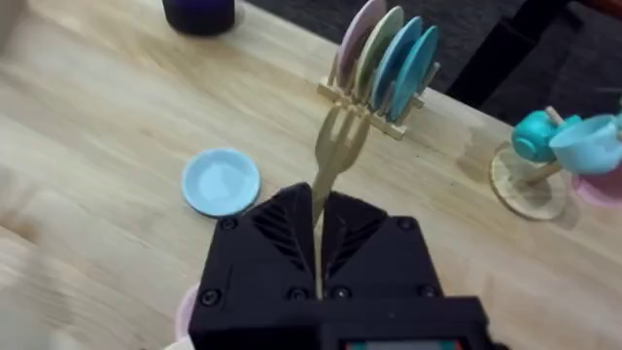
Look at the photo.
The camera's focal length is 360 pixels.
**In terms of distance to the camera, which is greater: the point at x=108, y=79 or the wooden fork at x=338, y=146?**
point at x=108, y=79

**In terms of distance to the camera, which is greater: the point at x=96, y=241 or the point at x=483, y=191?**
point at x=483, y=191

**In terms of distance to the camera, which is greater: the point at x=112, y=188 or the point at x=536, y=183?**
point at x=536, y=183

**i need the depth for the point at x=14, y=227
Measure in cm.**
32.3

**What depth does the camera see the point at x=7, y=258 at, in cm?**
31.0

**How far is it from the wooden fork at x=338, y=146 over to the point at x=483, y=191, in cm?**
31.6

